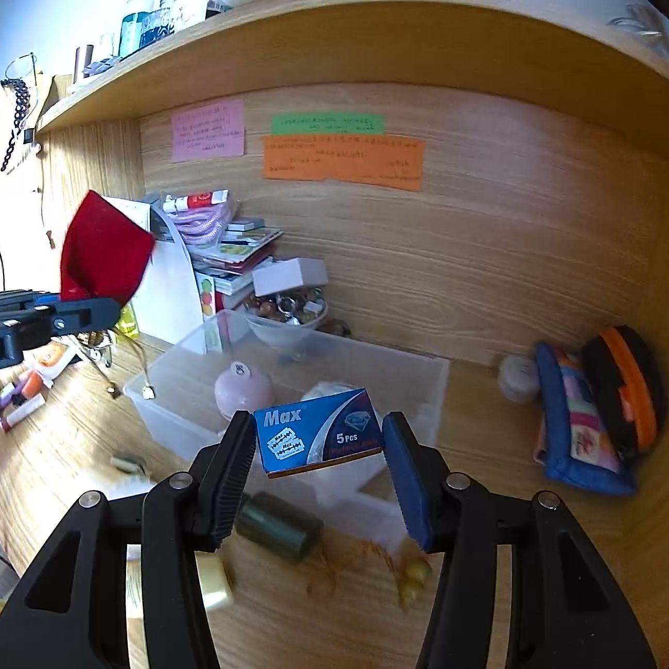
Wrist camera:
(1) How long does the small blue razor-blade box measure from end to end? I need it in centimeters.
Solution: About 4.6 cm, I think.
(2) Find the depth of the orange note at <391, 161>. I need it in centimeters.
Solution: Roughly 31.1 cm from the viewpoint.
